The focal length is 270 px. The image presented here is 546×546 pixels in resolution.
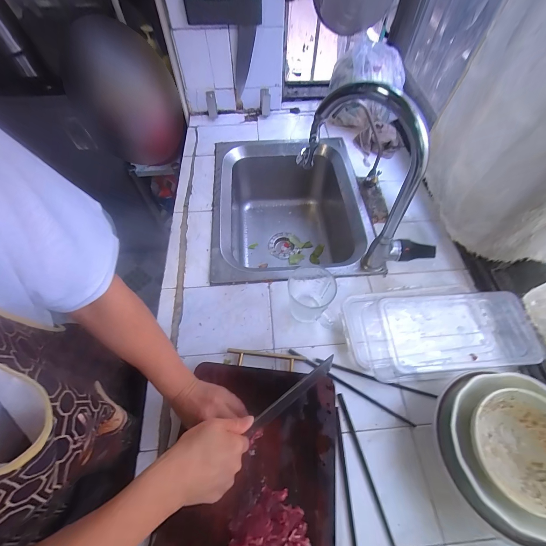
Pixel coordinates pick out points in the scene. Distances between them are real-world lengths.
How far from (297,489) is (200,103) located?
1.02 m

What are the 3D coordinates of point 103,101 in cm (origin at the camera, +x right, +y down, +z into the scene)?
(-75.4, -76.0, 121.0)

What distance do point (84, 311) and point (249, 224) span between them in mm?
700

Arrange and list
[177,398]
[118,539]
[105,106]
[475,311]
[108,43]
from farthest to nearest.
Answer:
[105,106], [108,43], [475,311], [177,398], [118,539]

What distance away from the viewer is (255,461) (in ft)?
1.38

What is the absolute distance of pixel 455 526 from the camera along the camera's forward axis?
0.40 m

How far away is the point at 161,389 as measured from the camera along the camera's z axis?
0.41m

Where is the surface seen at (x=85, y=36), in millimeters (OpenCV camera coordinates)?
(-683, -859, 992)

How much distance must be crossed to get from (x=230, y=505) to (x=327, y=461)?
0.15 meters

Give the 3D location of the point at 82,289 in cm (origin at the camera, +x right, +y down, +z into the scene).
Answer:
(-20.3, 1.8, 29.0)

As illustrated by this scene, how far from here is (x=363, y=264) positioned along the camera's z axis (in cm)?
62.5

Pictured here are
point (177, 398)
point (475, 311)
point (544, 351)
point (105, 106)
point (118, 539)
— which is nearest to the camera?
point (118, 539)

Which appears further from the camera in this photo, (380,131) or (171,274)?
(380,131)

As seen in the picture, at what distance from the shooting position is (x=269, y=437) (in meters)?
0.44

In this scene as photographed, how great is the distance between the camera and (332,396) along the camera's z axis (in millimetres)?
468

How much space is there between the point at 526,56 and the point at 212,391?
0.72 m

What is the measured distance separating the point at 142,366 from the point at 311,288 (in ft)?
1.18

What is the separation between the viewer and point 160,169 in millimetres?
1004

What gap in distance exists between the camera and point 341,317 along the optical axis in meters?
0.54

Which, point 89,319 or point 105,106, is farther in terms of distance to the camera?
point 105,106

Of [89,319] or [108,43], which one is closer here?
[89,319]

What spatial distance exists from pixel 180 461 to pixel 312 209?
0.84 metres

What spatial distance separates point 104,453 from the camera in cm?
35.9
